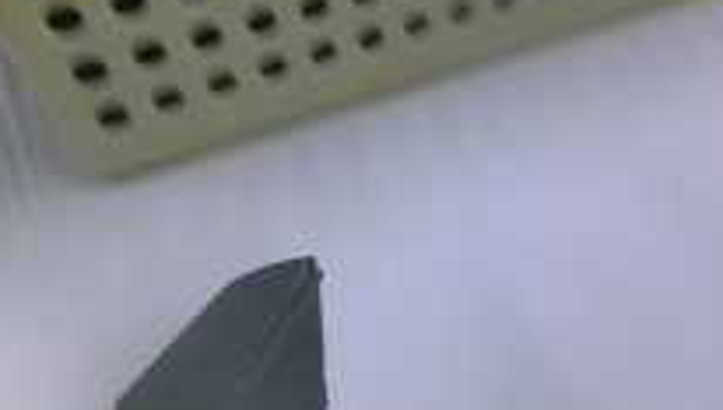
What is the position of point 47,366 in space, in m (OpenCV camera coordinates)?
(-0.075, 0.040, 0.200)

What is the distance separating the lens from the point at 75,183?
24.6 cm

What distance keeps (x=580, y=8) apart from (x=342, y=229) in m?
0.117

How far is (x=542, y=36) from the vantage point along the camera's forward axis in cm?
26.0

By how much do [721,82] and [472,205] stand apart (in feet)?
0.324

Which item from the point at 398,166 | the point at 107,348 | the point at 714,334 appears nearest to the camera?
the point at 714,334

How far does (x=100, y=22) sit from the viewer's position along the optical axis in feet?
0.687

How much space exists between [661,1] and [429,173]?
11.8 centimetres

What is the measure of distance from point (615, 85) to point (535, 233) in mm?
70

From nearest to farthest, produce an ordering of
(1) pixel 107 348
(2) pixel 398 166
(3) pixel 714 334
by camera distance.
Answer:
1. (3) pixel 714 334
2. (1) pixel 107 348
3. (2) pixel 398 166

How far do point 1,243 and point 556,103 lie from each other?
6.58 inches

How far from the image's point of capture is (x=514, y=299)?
19.1cm

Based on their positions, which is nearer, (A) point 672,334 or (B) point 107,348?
(A) point 672,334

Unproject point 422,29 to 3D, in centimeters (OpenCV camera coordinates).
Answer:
(2.0, -5.5, 24.4)

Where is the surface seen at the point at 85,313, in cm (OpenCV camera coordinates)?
(-6.9, 2.8, 21.0)

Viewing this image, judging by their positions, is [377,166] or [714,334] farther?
[377,166]

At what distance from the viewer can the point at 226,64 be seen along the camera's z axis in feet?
0.751

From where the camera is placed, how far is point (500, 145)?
23.2cm

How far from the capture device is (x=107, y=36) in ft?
0.696

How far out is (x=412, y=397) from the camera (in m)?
0.177

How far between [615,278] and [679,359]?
2.8cm

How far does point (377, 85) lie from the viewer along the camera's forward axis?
0.823 feet

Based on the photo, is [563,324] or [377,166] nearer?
[563,324]
